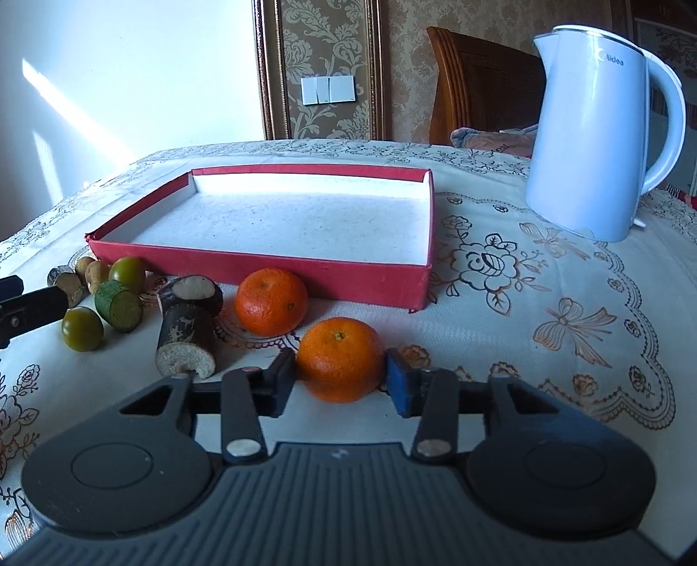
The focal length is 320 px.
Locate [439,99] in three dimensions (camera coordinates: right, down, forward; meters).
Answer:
(0.378, -0.662, 1.050)

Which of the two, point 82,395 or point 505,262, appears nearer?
point 82,395

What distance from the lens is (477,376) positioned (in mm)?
158

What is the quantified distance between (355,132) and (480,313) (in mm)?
971

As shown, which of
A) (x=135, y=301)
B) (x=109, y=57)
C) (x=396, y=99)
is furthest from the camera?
(x=396, y=99)

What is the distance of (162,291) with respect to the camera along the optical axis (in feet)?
0.585

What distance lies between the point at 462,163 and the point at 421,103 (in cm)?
79.8

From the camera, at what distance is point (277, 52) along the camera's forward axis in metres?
0.784

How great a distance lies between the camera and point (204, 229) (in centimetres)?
31.9

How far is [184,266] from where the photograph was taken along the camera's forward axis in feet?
0.764

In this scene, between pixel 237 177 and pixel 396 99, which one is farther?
pixel 396 99

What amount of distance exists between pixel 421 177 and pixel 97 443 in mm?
348

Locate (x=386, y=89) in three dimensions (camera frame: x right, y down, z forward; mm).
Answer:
(167, -654, 995)

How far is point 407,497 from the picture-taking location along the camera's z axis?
4.3 centimetres

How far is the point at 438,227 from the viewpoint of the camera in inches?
11.63

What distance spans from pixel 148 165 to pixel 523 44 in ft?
5.545

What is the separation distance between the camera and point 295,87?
87.0cm

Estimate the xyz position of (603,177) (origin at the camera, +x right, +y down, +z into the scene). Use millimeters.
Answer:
(276, -102, 243)

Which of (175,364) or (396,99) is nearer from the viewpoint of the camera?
(175,364)

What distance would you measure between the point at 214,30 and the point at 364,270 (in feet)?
3.217

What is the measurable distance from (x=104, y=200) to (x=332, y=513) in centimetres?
62.8

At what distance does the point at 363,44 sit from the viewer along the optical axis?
864mm

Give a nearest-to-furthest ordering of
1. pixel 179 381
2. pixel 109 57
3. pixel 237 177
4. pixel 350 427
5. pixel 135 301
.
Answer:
pixel 179 381
pixel 350 427
pixel 135 301
pixel 237 177
pixel 109 57
